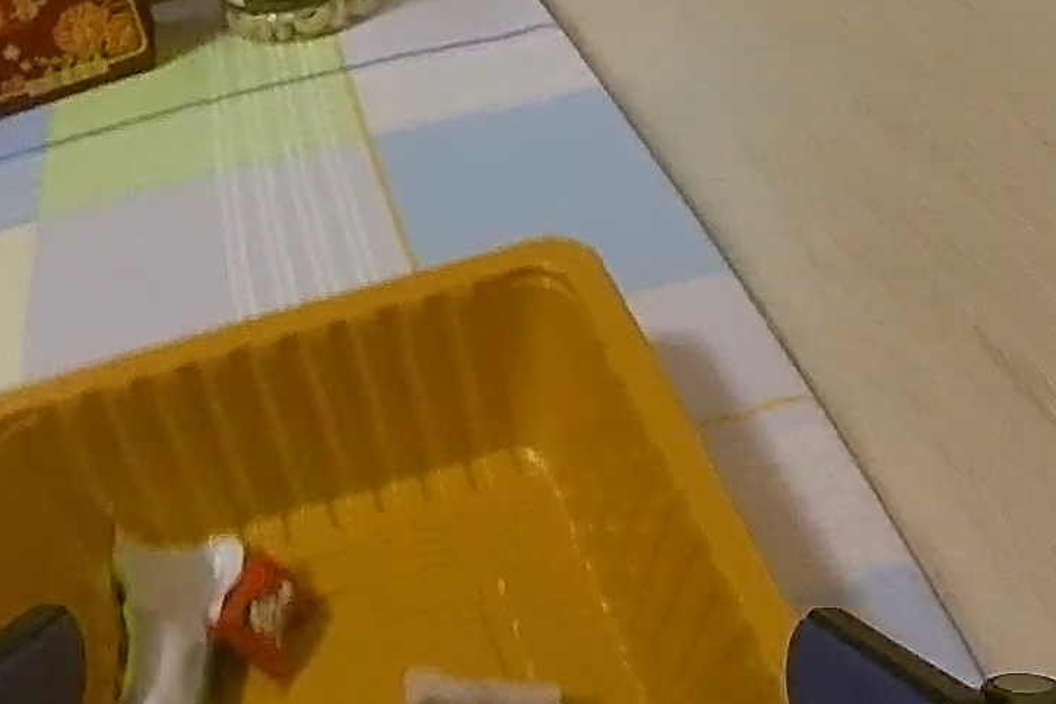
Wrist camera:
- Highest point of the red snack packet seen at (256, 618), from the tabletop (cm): 2.6
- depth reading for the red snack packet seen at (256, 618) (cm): 31.7
